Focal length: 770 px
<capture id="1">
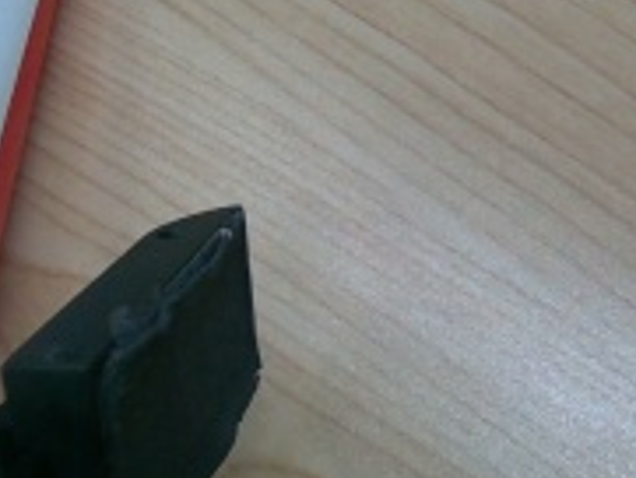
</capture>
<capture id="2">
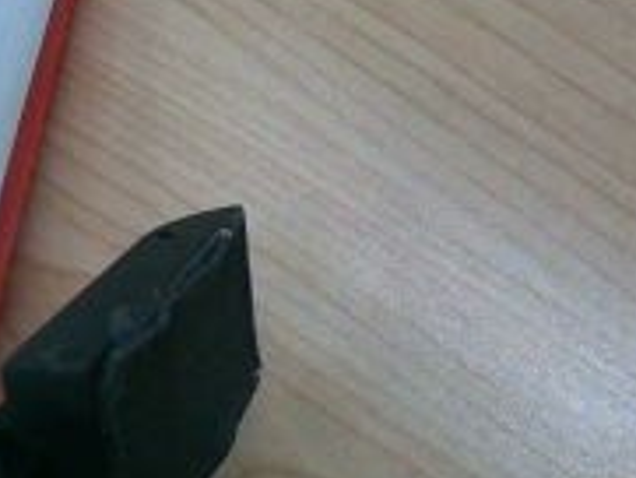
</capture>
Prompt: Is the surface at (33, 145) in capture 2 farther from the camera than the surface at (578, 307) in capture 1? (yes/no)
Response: Yes.

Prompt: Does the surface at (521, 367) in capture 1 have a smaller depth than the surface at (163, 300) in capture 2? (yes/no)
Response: No.

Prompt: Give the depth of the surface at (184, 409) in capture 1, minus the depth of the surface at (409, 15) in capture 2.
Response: -6.4 cm.

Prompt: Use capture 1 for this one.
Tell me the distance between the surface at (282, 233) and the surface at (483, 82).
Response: Approximately 4.5 cm.

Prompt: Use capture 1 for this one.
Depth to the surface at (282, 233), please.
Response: Approximately 12.9 cm.

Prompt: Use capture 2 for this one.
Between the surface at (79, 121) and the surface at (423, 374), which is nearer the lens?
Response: The surface at (423, 374).

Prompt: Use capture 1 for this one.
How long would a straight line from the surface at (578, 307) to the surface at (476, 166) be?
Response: Approximately 3.0 cm.

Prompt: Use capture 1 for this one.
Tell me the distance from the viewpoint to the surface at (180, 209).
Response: Approximately 13.5 cm.

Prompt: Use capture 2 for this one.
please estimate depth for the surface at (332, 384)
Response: Approximately 11.5 cm.

